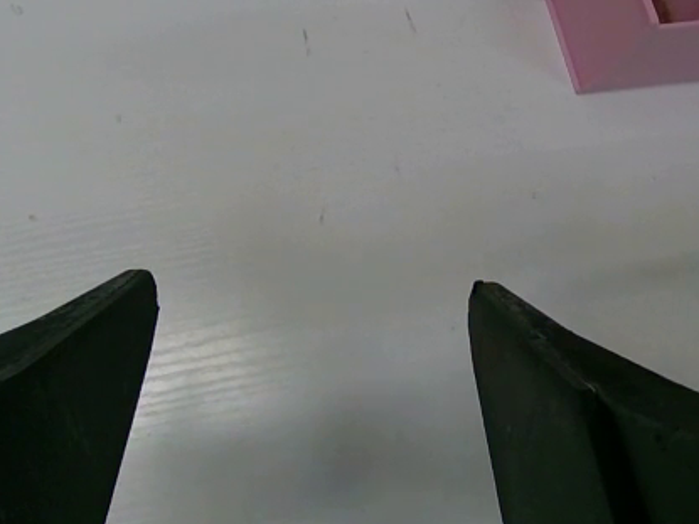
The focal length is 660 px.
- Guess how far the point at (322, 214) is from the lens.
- 34.1 centimetres, roughly.
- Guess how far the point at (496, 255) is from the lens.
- The depth is 35.4 centimetres.
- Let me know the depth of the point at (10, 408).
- Somewhere near 8.5 centimetres.
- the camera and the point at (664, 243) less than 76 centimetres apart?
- Yes.
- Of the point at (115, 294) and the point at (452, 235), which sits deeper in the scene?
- I think the point at (452, 235).
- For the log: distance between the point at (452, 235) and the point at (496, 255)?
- 2.6 centimetres
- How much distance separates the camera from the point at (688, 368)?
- I'd estimate 36.1 centimetres.
